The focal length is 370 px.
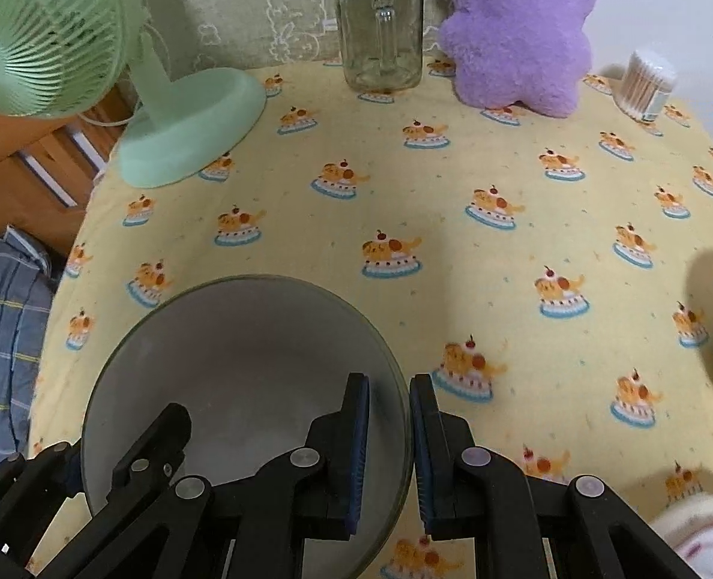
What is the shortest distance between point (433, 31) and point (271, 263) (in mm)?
297

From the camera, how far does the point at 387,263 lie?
236 millimetres

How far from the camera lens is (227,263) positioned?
0.251 metres

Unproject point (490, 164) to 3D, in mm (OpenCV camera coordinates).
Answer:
(103, -98, 263)

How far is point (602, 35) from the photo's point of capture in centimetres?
27.6

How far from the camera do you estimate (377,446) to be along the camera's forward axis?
111 millimetres

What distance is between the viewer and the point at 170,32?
31.5 centimetres

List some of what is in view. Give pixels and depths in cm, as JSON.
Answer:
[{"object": "table", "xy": [449, 218], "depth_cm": 24.6}]

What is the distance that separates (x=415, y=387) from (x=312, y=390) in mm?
53

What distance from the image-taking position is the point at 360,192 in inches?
10.36

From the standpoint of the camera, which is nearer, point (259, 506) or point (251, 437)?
point (259, 506)

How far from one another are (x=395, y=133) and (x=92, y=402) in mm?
280

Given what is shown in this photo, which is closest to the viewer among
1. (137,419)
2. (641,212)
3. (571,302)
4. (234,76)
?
(137,419)

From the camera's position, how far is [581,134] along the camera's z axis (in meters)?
0.272

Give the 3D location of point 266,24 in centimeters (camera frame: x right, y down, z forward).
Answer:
(-10.5, -29.0, 32.2)

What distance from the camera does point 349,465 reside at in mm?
77

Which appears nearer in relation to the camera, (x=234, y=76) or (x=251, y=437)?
(x=251, y=437)

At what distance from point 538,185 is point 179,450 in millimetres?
283
